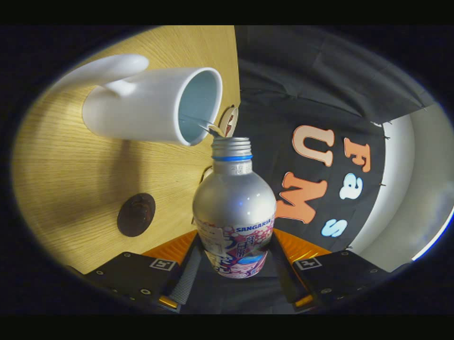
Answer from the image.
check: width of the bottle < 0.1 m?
Yep.

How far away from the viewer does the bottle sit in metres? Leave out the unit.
0.097

